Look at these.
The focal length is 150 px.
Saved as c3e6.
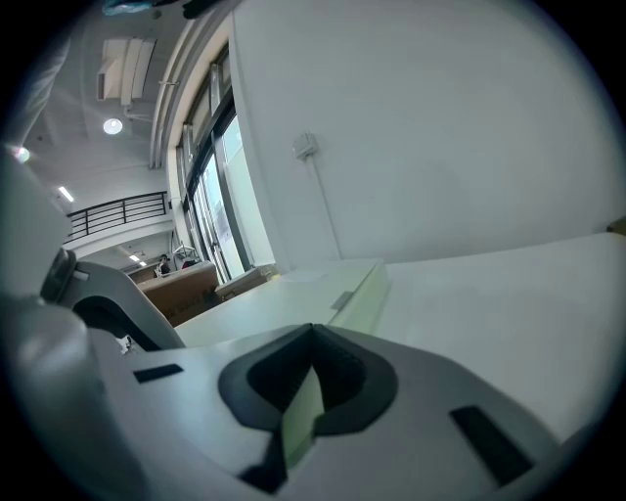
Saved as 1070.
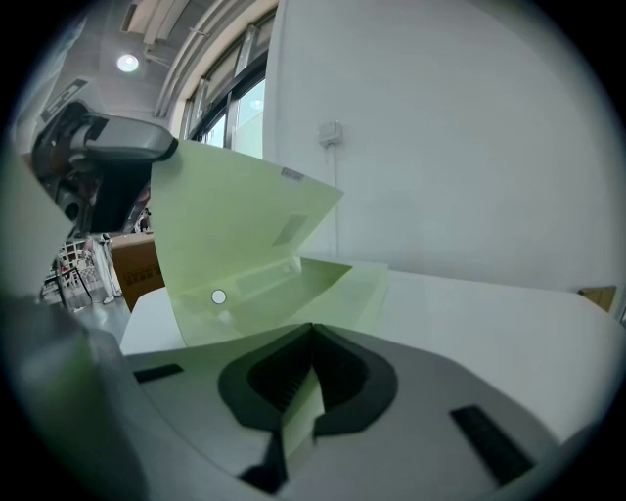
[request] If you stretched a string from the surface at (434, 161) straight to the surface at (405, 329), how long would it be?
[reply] approx. 474 millimeters
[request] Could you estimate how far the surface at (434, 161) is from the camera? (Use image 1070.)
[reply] approx. 335 millimeters
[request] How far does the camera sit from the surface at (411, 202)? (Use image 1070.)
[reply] approx. 401 millimeters
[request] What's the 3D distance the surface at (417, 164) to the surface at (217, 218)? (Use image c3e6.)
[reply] approx. 2306 millimeters
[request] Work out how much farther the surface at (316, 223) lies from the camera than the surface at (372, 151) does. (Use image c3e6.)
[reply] approx. 190 millimeters
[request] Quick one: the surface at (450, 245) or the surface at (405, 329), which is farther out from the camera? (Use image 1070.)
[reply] the surface at (450, 245)
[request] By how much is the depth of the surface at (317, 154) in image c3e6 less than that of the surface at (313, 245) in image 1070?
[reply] 121 millimeters
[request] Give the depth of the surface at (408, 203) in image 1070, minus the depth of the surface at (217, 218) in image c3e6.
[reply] -1461 millimeters
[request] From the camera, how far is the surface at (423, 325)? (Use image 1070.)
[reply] approx. 183 millimeters
